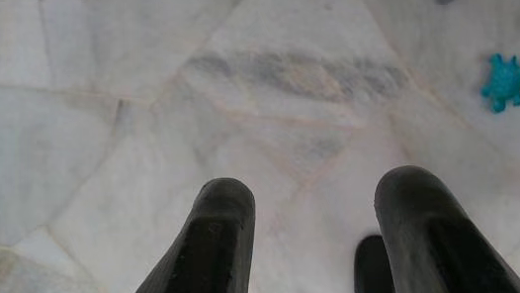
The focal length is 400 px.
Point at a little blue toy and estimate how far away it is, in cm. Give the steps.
Position in the image: (505, 81)
Edge pixels: (494, 113), (516, 56)
Apparent span = √((516 − 494)² + (113 − 56)²) = 61 px
Real span ≈ 9.3 cm
Distance from the camera = focal length × real span / apparent span = 400 × 9.3 / 61 = 61.0 cm
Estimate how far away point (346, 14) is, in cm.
67.5
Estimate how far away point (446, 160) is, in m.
0.635
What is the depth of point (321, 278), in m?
0.648
